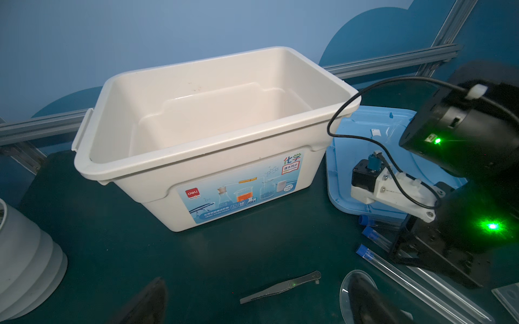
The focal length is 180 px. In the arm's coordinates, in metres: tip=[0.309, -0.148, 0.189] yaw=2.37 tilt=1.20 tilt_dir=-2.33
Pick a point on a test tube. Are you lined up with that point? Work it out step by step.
Test tube: at (440, 306)
Where the gripper would land if it went straight down: below the picture
Gap right in the picture ≈ 0.237 m
Gap up in the picture ≈ 0.016 m
Picture right, in the arm's axes = (cos(yaw), sin(yaw)) = (cos(2.37), sin(2.37)) = (-0.717, 0.697)
Picture up, in the arm's axes = (-sin(yaw), cos(yaw)) = (-0.697, -0.717)
Move = gap right * picture right + gap up * picture up = 0.237 * (-0.717, 0.697) + 0.016 * (-0.697, -0.717) = (-0.181, 0.154) m
Goal = tip + move = (0.309, -0.148) + (-0.181, 0.154) = (0.128, 0.006) m
Distance to move = sqrt((-0.181)^2 + 0.154^2) = 0.238 m
Lined up (within 0.02 m)? 0.238 >= 0.02, so no
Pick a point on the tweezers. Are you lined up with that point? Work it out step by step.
Tweezers: at (287, 285)
Where the gripper would land if it went straight down: below the picture
Gap right in the picture ≈ 0.042 m
Gap up in the picture ≈ 0.041 m
Picture right, in the arm's axes = (cos(yaw), sin(yaw)) = (cos(2.37), sin(2.37)) = (-0.717, 0.697)
Picture up, in the arm's axes = (-sin(yaw), cos(yaw)) = (-0.697, -0.717)
Move = gap right * picture right + gap up * picture up = 0.042 * (-0.717, 0.697) + 0.041 * (-0.697, -0.717) = (-0.059, 0.000) m
Goal = tip + move = (0.309, -0.148) + (-0.059, 0.000) = (0.250, -0.148) m
Distance to move = sqrt((-0.059)^2 + 0.000^2) = 0.059 m
Lined up (within 0.02 m)? 0.059 >= 0.02, so no
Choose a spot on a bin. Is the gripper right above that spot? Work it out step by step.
Bin: at (190, 130)
Where the gripper would land if it went straight down: below the picture
Gap right in the picture ≈ -0.133 m
Gap up in the picture ≈ 0.297 m
Picture right, in the arm's axes = (cos(yaw), sin(yaw)) = (cos(2.37), sin(2.37)) = (-0.717, 0.697)
Picture up, in the arm's axes = (-sin(yaw), cos(yaw)) = (-0.697, -0.717)
Move = gap right * picture right + gap up * picture up = -0.133 * (-0.717, 0.697) + 0.297 * (-0.697, -0.717) = (-0.112, -0.306) m
Goal = tip + move = (0.309, -0.148) + (-0.112, -0.306) = (0.197, -0.454) m
Distance to move = sqrt((-0.112)^2 + (-0.306)^2) = 0.326 m
Lined up (within 0.02 m)? 0.326 >= 0.02, so no
